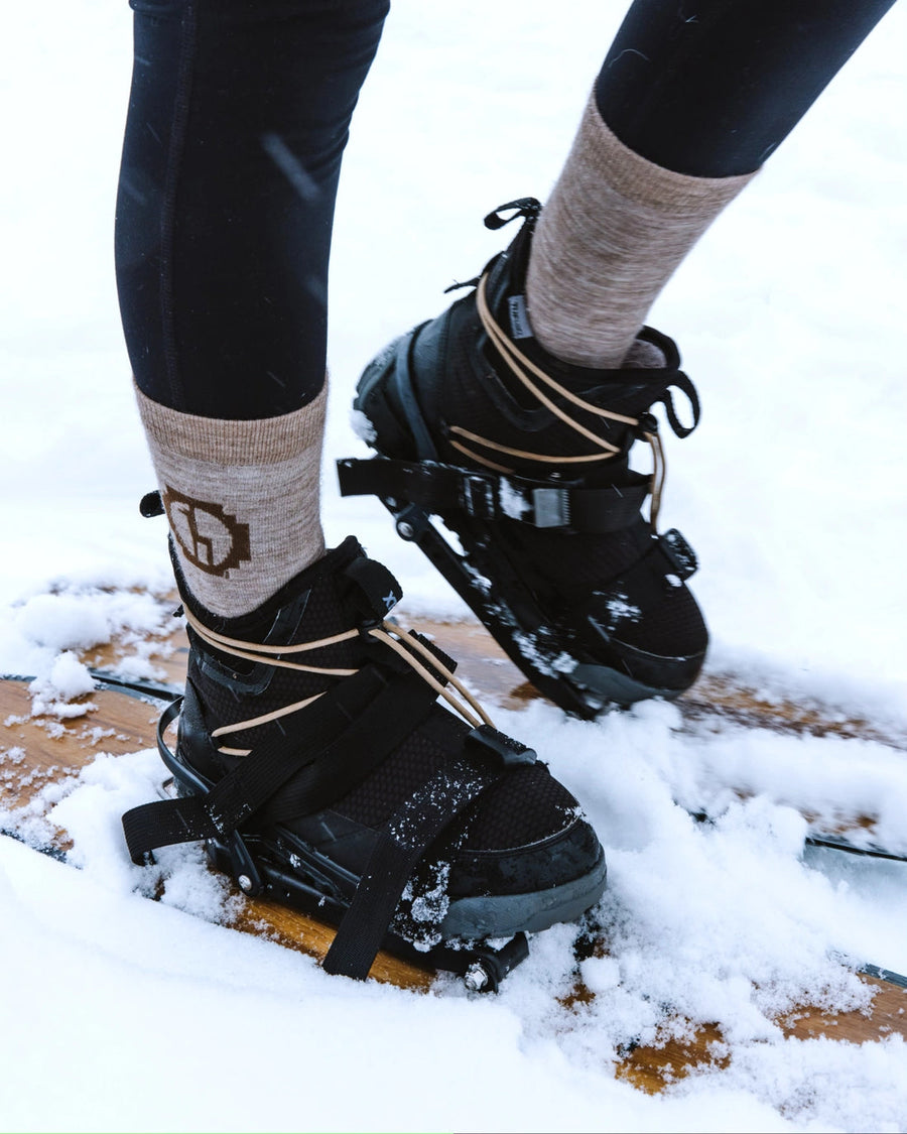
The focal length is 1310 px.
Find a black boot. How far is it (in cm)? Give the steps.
Position in the image: (538, 488)
Endpoints: (443, 316), (647, 697)
Size in pixels = √((647 - 443)² + (697 - 316)²) = 432 px
True size ≈ 27.1 cm
Depth = focal length × true size / size in pixels = 1310 × 27.1 / 432 = 82.2 cm
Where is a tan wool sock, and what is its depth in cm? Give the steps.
Position in the image: (613, 245)
Endpoints: (555, 356), (651, 163)
Size in pixels = √((651 - 555)² + (356 - 163)²) = 216 px
True size ≈ 12.2 cm
Depth = focal length × true size / size in pixels = 1310 × 12.2 / 216 = 74.0 cm
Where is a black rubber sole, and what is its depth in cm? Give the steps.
Position in the image: (338, 886)
Endpoints: (174, 790), (576, 919)
Size in pixels = √((576 - 174)² + (919 - 790)²) = 422 px
True size ≈ 21.8 cm
Depth = focal length × true size / size in pixels = 1310 × 21.8 / 422 = 67.7 cm
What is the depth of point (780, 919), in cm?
69.1
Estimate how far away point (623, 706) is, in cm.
84.8
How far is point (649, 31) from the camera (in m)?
0.71
